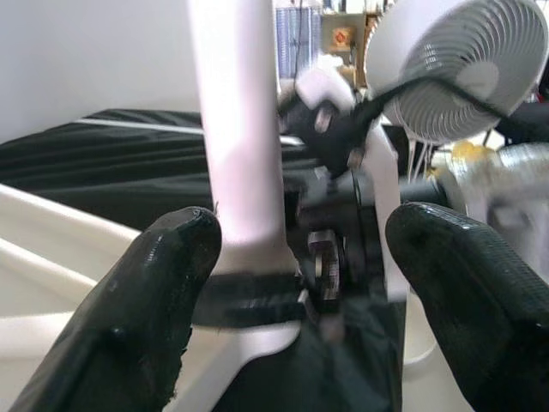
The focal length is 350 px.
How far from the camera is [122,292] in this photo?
0.061 meters

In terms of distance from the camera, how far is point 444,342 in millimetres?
77

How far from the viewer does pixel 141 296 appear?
62 mm

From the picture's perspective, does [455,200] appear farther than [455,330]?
Yes

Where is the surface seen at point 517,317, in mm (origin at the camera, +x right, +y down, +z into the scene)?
(39, 18, 57)

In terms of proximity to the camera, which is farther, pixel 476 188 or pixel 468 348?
pixel 476 188

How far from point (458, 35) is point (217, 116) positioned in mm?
463

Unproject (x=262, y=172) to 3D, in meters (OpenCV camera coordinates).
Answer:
(-0.007, -0.014, 0.150)

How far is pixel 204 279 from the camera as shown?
0.091m

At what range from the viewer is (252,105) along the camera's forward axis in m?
0.143

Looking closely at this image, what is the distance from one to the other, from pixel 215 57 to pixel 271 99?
1.08 inches

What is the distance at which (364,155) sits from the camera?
0.147 metres

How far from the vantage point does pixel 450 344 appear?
2.93 inches

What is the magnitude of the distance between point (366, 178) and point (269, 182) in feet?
0.135

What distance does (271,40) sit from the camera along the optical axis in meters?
0.140

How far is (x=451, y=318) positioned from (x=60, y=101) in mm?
932

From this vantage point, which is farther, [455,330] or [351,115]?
[351,115]
